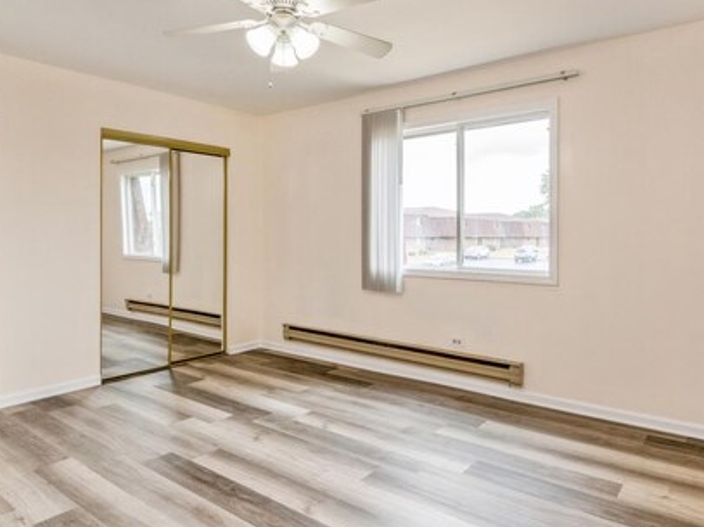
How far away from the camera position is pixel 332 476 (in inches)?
109

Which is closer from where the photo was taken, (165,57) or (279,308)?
(165,57)

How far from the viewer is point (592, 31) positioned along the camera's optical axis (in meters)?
3.11

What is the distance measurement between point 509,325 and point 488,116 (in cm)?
164

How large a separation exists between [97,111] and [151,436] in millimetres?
2698

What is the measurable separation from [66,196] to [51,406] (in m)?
1.61

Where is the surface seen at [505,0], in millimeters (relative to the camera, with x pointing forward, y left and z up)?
(2731, -865, 1472)

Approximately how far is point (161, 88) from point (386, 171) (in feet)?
7.08

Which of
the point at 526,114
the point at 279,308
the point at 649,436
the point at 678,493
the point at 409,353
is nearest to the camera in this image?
the point at 678,493

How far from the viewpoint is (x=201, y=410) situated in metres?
3.81

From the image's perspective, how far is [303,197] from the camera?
17.3ft

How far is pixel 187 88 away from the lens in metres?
4.63

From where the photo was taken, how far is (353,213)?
486 cm

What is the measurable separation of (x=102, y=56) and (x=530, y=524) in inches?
158

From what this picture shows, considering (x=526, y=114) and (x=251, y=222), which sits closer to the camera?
(x=526, y=114)

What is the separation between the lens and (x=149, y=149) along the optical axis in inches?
188

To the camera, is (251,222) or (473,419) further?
(251,222)

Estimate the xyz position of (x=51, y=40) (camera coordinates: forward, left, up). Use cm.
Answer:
(351, 200, 150)

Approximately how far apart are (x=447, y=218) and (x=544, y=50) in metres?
1.50

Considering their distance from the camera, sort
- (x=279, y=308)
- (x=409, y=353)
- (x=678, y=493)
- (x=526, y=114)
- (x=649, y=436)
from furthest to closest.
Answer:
(x=279, y=308), (x=409, y=353), (x=526, y=114), (x=649, y=436), (x=678, y=493)

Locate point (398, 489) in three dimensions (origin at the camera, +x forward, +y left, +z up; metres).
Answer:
(2.60, -0.24, -1.12)

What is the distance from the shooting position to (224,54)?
12.1 feet

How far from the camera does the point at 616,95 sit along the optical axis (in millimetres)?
3243
